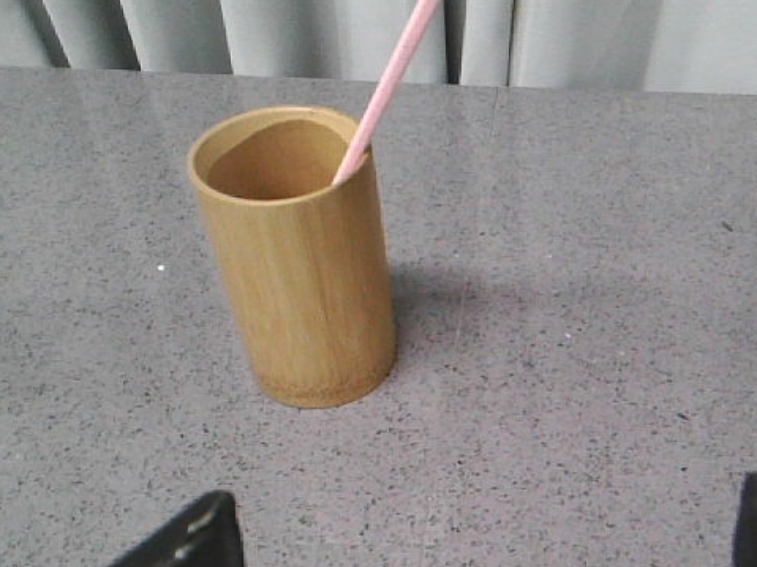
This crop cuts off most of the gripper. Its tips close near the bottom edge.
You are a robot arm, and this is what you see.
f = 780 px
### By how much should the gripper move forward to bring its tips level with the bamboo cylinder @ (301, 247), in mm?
around 216 millimetres

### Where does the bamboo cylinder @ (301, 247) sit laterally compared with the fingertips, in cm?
8 centimetres to the left

